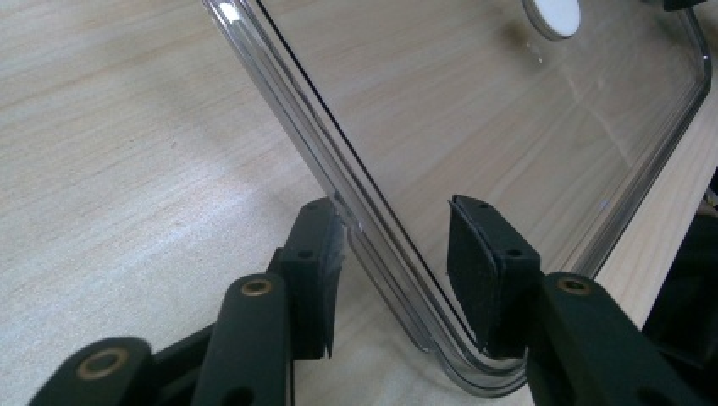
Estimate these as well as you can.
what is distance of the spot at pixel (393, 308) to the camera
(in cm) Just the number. 10.6
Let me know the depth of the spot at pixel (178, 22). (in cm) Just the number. 12.7
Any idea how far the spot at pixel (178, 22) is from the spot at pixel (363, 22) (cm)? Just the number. 7.3
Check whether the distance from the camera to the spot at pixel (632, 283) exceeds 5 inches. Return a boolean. True
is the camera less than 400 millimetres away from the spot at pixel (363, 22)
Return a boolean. True
